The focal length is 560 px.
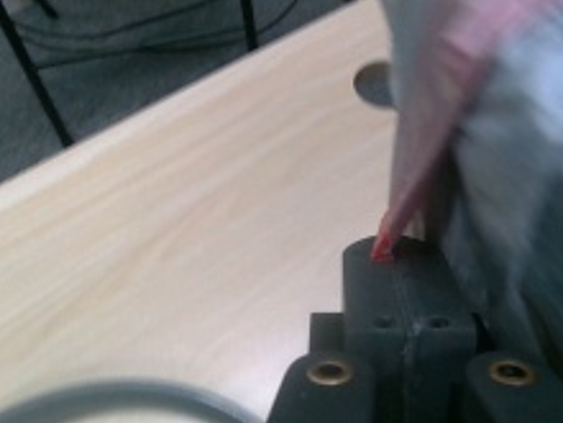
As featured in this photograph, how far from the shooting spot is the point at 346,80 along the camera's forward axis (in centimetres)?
42.5

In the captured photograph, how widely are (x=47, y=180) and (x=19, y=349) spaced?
11.7 centimetres

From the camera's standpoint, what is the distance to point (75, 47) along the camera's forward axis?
4.479ft

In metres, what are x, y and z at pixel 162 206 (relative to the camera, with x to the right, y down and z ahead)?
(-0.077, -0.003, 0.373)

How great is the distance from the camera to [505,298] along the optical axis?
90 mm

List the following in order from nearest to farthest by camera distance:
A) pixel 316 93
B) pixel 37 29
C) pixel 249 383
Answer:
1. pixel 249 383
2. pixel 316 93
3. pixel 37 29

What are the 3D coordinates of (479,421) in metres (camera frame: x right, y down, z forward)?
(0.024, 0.026, 0.064)

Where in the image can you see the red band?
(469, 47)

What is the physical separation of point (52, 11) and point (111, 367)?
51.23 inches

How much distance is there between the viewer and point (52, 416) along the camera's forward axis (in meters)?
0.301

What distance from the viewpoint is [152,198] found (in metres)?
0.376

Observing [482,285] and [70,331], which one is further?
[70,331]

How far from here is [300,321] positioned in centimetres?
32.6

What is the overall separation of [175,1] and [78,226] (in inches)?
47.64

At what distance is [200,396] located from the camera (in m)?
0.300

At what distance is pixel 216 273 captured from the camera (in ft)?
1.134

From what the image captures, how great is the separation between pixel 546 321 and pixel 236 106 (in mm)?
351
